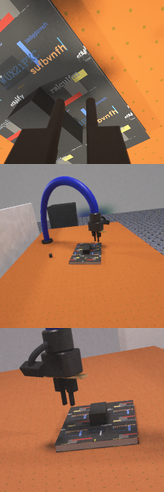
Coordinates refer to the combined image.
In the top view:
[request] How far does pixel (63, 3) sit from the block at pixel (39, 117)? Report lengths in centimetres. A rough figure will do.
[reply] Somewhere around 12 centimetres.
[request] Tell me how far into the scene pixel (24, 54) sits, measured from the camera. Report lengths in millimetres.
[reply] Somewhere near 142 millimetres.
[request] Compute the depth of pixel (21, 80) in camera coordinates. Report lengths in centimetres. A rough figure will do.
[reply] 16 centimetres.
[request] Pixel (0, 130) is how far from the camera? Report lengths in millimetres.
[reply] Close to 193 millimetres.
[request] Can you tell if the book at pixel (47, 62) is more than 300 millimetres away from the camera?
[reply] No.
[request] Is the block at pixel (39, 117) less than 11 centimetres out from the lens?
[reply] No.
